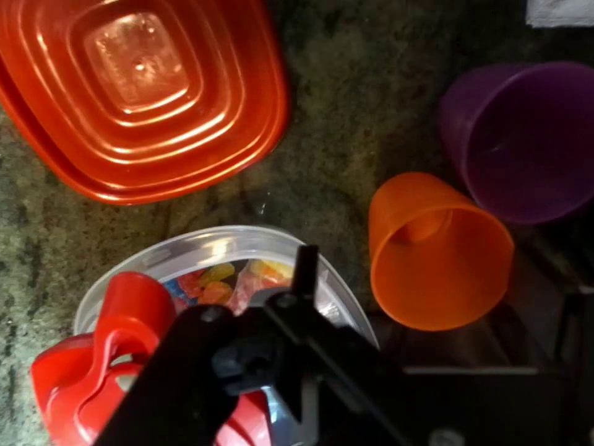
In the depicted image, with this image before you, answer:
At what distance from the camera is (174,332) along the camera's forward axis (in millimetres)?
110

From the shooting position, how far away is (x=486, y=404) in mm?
85

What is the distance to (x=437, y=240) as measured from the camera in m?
0.295

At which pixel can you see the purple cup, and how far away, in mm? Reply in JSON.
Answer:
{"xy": [540, 142], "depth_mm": 250}

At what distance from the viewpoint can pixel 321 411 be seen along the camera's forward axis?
103 mm

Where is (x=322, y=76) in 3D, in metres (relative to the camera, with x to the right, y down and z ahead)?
(0.015, -0.088, 0.273)

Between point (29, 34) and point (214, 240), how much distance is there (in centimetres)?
15.3

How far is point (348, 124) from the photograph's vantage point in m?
0.285

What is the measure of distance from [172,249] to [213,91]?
9.9cm

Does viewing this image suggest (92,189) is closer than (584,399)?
No

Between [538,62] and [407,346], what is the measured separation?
21.8cm

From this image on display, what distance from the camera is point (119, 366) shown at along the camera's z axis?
21.9 cm

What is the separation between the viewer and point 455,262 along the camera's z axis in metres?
0.269

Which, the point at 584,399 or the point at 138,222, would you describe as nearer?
the point at 584,399

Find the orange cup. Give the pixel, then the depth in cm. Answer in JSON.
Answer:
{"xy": [441, 273], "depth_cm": 26.9}

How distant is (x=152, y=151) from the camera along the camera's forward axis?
0.286 metres

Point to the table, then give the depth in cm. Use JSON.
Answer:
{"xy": [333, 124], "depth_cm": 28.5}

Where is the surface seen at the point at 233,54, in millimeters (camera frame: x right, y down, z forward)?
(-35, -95, 260)

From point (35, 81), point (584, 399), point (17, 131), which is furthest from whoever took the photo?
point (17, 131)

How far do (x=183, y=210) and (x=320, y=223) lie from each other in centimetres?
9.3
